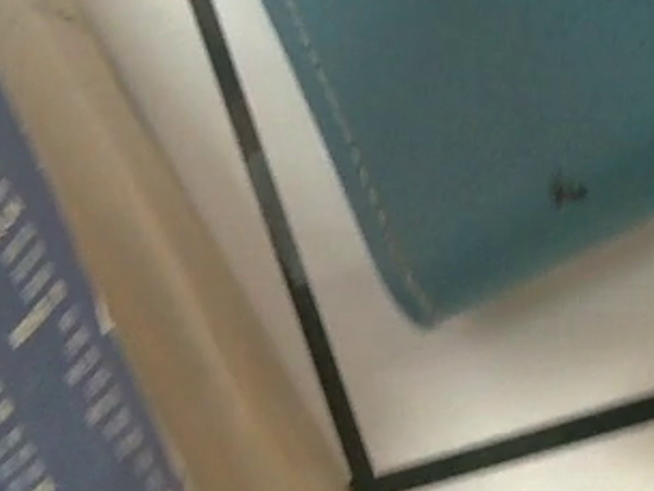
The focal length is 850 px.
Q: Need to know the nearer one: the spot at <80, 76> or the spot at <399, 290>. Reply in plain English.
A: Looks like the spot at <399, 290>.
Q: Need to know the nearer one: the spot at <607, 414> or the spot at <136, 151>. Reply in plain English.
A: Looks like the spot at <607, 414>.
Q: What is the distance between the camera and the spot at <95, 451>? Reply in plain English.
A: It's about 123 mm away.
